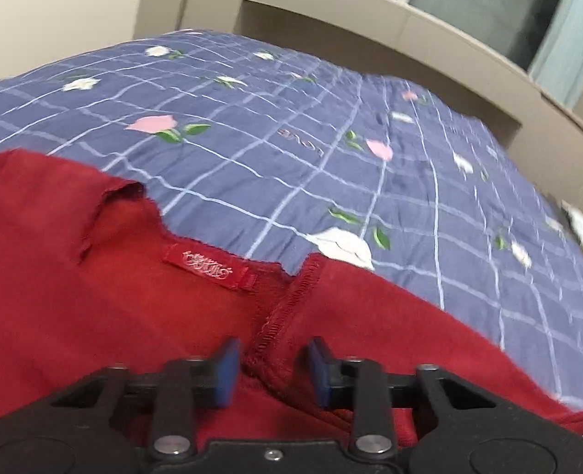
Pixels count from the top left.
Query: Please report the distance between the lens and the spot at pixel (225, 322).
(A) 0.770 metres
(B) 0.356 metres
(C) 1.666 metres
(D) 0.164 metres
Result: (D)
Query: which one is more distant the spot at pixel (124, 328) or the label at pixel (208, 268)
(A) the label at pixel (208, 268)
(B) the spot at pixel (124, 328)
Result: (A)
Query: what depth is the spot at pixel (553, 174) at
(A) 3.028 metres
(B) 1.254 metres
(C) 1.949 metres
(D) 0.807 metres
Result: (B)
